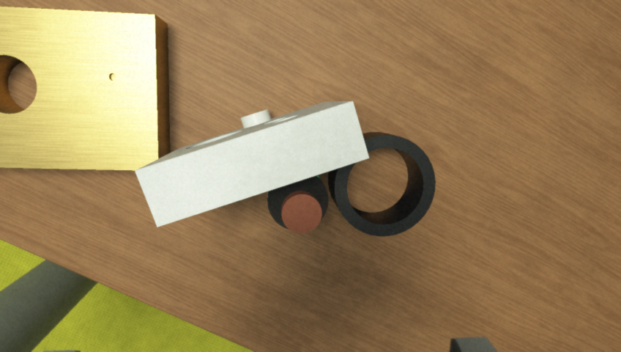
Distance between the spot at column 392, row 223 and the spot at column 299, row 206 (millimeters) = 140
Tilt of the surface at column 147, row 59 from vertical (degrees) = 90
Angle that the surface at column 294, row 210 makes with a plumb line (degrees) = 90
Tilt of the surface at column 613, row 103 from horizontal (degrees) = 0
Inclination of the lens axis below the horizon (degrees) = 79
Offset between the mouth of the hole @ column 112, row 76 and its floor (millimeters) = 6
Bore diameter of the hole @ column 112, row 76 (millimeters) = 7
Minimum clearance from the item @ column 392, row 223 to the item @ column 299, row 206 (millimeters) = 12
